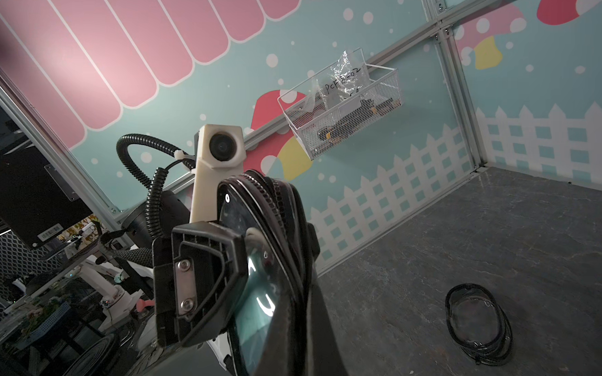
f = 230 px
Seen from the camera, the spot at 34,173 lies at a depth of 0.569 m.
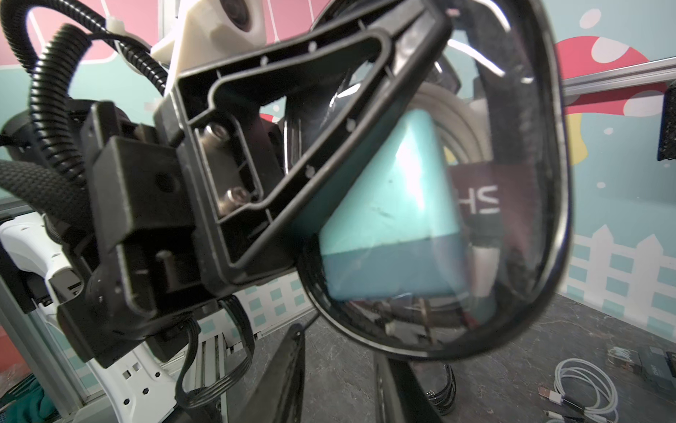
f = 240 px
Seen from the camera, the spot at 591,167 lies at a depth of 0.488 m.
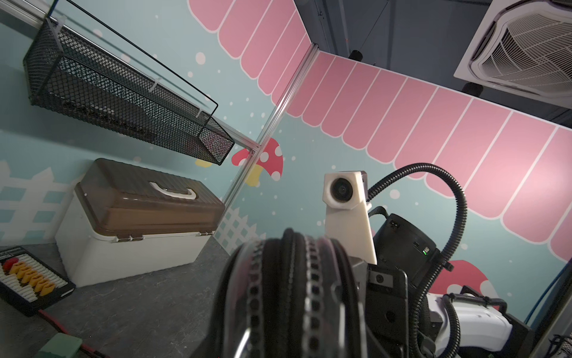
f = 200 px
Seen from the camera, the spot at 523,328 lies at a depth of 0.305 m.
